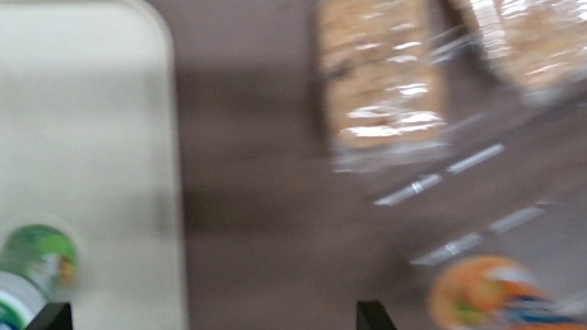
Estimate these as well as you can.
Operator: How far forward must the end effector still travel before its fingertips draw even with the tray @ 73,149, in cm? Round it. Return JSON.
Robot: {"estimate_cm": 18}
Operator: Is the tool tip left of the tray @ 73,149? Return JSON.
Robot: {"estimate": false}
